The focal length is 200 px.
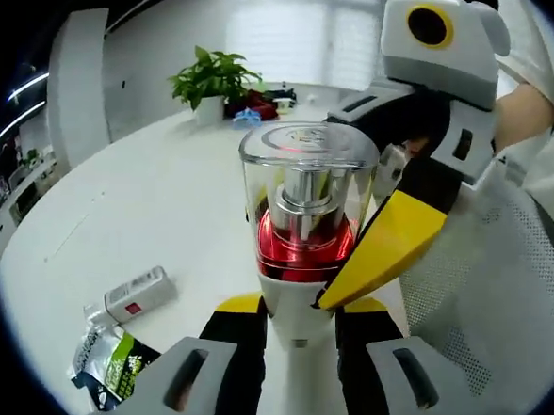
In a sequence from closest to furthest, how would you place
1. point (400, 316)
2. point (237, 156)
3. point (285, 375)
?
point (285, 375) → point (400, 316) → point (237, 156)

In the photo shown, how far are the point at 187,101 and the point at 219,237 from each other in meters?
0.711

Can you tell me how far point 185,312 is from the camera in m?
0.165

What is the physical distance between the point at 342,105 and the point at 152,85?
283.9 cm

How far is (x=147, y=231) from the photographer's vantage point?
0.255 metres

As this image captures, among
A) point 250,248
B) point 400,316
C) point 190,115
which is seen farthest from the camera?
point 190,115

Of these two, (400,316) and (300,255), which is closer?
(300,255)

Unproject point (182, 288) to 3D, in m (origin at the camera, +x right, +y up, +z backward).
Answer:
(-0.105, -0.087, -0.188)

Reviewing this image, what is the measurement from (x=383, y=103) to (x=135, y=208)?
1.284 ft

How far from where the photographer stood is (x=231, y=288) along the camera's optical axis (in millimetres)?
193

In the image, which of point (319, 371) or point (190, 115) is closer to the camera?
point (319, 371)

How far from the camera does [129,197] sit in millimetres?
332

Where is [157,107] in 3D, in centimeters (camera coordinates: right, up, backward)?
(-158.1, 128.4, -201.5)

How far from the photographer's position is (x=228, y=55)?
0.678m

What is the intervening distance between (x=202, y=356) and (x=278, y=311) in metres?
0.042

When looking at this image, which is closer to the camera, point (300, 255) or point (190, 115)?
point (300, 255)

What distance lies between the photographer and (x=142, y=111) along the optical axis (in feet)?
6.677

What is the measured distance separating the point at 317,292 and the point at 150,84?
2.924 metres

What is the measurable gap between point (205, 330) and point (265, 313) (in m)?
0.033

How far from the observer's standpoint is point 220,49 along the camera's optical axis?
159.6 cm

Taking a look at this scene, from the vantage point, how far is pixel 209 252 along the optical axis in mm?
232

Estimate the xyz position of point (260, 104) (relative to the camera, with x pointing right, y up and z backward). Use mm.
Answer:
(-82, 461, -813)

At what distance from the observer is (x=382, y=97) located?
3.72 inches
